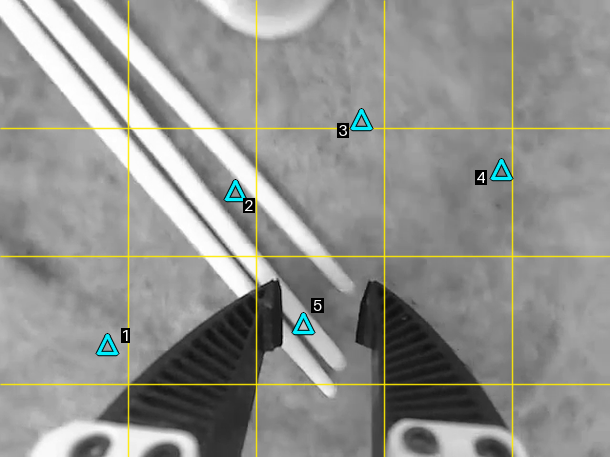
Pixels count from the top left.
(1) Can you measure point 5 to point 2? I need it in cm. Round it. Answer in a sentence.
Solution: The segment joining point 5 and point 2 has a length of 4 cm.
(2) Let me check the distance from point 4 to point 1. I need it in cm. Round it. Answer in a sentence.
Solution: From point 4 to point 1 it is 13 cm.
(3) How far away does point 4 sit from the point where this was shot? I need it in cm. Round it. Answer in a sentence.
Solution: From the look of it, point 4 is 13 cm from the camera.
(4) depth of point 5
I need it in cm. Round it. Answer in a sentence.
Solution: The range from the camera to point 5 is 13 cm.
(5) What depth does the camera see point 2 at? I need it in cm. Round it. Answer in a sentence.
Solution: Point 2 appears at a camera distance of 12 cm.
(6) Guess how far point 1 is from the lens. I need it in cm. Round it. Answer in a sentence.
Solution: In this image, the depth of point 1 is roughly 12 cm.
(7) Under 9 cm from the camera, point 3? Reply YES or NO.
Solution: NO.
